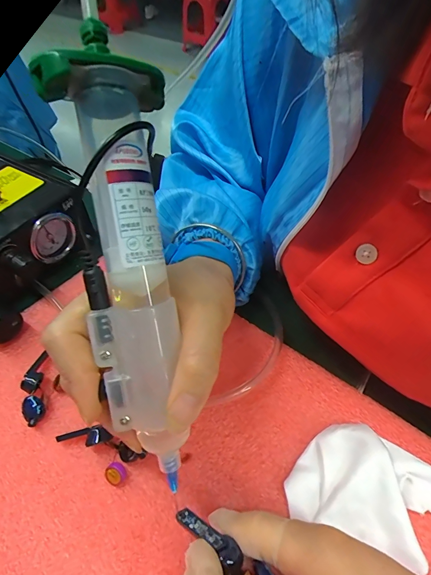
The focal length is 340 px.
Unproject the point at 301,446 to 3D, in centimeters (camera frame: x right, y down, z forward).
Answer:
(5.2, 9.8, 21.0)

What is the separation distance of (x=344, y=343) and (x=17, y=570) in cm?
21.7

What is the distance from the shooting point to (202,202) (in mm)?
260

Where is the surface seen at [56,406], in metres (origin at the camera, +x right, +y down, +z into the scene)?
(-0.106, 0.079, 0.229)

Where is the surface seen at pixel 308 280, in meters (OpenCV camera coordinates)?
(0.062, -0.005, 0.227)

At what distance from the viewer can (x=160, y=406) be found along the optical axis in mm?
148

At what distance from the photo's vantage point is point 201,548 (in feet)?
0.486

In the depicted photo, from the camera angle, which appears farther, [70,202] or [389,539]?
[70,202]

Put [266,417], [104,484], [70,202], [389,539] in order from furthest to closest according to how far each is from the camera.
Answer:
1. [70,202]
2. [266,417]
3. [104,484]
4. [389,539]

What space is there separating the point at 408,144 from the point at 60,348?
0.194 meters

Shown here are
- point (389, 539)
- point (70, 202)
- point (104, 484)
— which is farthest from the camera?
point (70, 202)

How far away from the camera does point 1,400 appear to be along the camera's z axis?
0.762 feet

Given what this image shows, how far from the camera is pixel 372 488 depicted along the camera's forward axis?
0.180 metres

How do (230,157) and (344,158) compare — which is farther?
(230,157)

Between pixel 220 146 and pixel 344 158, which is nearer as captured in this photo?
pixel 344 158

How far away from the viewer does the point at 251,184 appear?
288 millimetres

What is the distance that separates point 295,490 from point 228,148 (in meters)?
0.263

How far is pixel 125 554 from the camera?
0.591 ft

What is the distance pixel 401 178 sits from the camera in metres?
0.182

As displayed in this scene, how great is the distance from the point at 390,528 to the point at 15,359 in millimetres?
256

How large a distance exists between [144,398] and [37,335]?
157 millimetres

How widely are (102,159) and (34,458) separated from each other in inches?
7.25

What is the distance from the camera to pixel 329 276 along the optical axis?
21.6 centimetres
